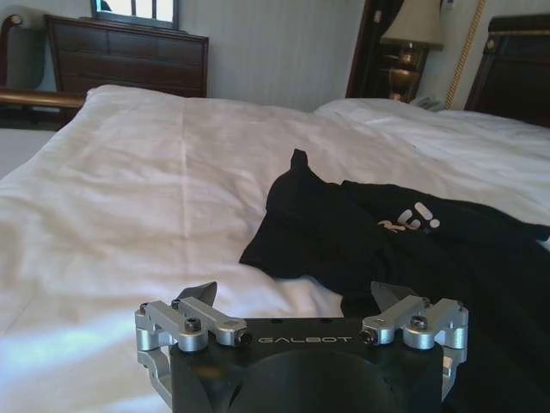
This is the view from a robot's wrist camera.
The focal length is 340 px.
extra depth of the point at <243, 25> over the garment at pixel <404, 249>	273 cm
